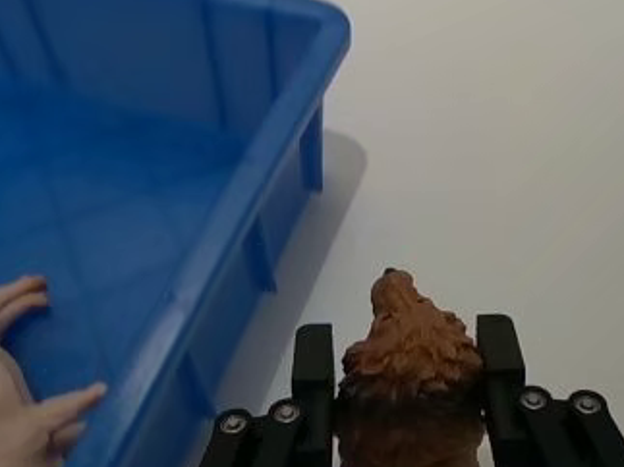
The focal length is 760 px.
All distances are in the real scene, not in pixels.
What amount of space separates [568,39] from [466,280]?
0.481 feet

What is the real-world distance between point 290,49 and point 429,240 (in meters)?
0.09

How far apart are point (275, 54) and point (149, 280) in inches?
3.53

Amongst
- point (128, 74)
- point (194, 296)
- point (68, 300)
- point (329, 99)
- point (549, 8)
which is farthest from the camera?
point (549, 8)

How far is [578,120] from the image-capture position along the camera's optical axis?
314mm

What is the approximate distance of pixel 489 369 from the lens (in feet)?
0.52

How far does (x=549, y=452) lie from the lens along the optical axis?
141mm

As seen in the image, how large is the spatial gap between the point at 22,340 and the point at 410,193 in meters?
0.14

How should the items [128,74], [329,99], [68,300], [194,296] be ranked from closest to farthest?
1. [194,296]
2. [68,300]
3. [128,74]
4. [329,99]

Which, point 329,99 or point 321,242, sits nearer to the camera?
point 321,242

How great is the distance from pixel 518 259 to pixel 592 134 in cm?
7.5

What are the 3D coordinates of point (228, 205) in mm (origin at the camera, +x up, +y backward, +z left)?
(8, -205, 22)

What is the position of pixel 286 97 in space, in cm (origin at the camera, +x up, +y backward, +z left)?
(4.1, -22.7, 0.7)

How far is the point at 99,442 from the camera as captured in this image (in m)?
0.17

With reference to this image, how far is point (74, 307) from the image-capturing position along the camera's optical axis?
0.871ft

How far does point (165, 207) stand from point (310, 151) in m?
0.06

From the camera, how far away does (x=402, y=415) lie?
0.16 m

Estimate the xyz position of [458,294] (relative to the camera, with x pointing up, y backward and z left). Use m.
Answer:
(-0.021, -0.267, -0.052)

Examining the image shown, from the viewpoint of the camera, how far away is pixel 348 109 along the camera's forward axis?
321mm

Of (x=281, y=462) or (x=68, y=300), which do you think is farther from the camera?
(x=68, y=300)

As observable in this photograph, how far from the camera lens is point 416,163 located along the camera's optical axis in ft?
0.99

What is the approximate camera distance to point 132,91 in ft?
1.01
